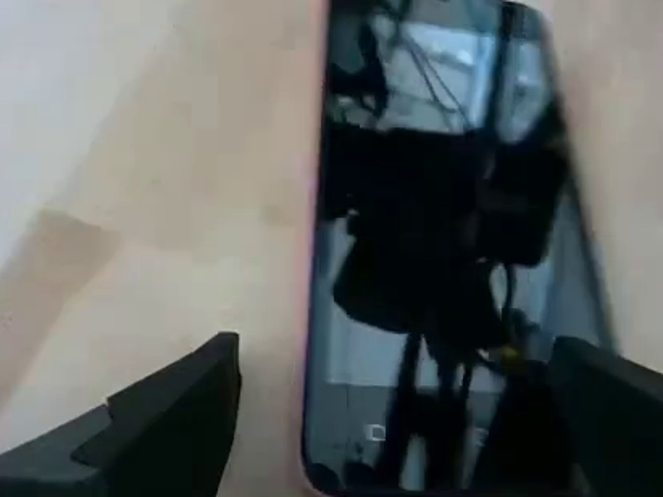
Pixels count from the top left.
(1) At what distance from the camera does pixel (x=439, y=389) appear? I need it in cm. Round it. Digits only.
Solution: 11
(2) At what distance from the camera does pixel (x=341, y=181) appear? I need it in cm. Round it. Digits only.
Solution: 14
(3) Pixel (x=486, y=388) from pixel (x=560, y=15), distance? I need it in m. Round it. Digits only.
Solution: 0.14
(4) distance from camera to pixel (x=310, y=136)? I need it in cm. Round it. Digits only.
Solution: 14
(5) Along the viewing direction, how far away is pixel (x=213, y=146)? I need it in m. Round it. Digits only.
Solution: 0.14
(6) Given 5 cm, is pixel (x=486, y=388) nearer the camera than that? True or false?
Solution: false
